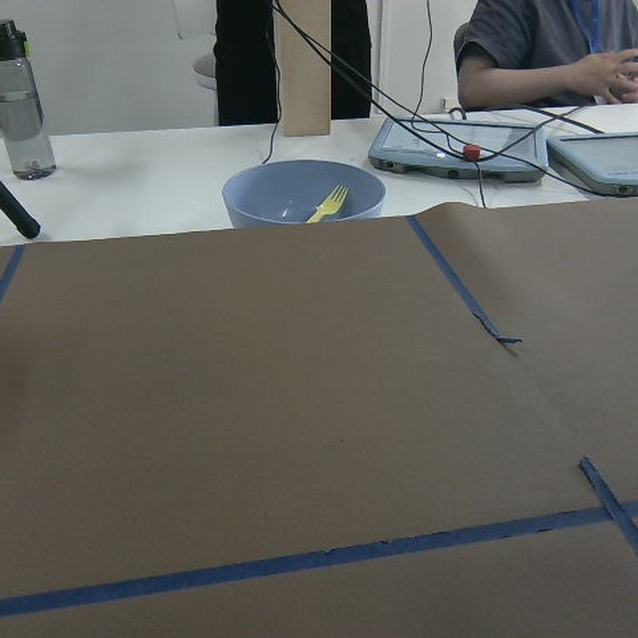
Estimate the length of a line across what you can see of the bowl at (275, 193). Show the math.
True span ~ 19.3 cm
Edge pixels: (224, 198), (381, 184)
Apparent span = sqrt((381 - 224)**2 + (198 - 184)**2) = 158 px
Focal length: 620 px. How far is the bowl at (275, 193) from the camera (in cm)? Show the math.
Depth = focal length * true span / apparent span = 620 * 19.3 / 158 = 75.7 cm
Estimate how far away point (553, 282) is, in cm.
55.7
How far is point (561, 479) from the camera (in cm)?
37.2
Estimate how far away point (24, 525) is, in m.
0.342
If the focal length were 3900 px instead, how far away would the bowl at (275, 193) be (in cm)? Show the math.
Depth = focal length * true span / apparent span = 3900 * 19.3 / 158 = 476.4 cm
